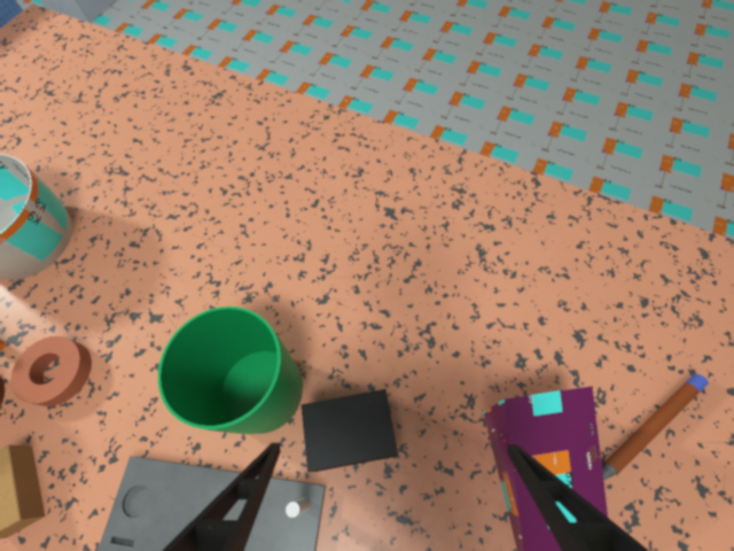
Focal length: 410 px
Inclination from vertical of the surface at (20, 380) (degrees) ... 90°
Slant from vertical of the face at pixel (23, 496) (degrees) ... 0°
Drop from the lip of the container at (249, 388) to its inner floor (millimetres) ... 111 mm
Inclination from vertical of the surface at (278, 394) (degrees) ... 1°
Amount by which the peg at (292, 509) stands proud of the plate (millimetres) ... 53 mm
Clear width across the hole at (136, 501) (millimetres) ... 26 mm
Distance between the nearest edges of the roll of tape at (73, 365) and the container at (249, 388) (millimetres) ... 143 mm
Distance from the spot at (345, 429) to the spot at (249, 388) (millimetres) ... 117 mm
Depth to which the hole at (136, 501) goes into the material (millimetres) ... 4 mm
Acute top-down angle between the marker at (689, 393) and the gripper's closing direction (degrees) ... 37°
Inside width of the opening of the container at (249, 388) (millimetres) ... 87 mm
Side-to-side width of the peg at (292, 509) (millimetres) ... 10 mm
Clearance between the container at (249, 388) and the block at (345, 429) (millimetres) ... 10 mm
